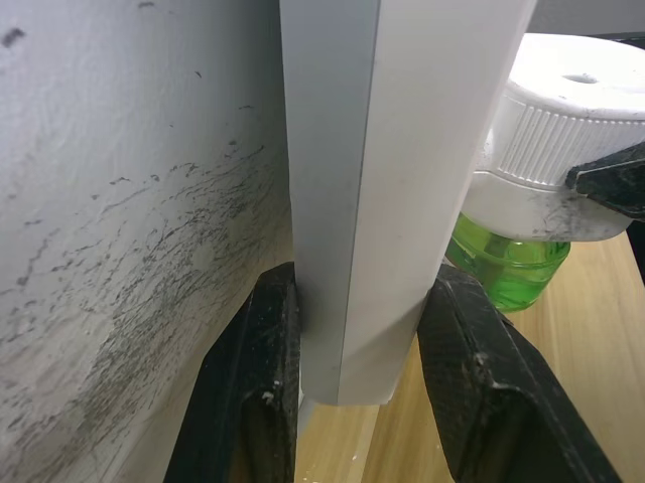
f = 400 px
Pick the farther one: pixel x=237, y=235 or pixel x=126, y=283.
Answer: pixel x=237, y=235
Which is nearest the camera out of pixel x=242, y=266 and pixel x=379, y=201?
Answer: pixel x=379, y=201
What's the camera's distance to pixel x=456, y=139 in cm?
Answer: 5.9 centimetres
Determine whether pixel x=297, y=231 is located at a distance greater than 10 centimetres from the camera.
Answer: no
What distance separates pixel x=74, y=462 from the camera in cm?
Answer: 7.9 centimetres
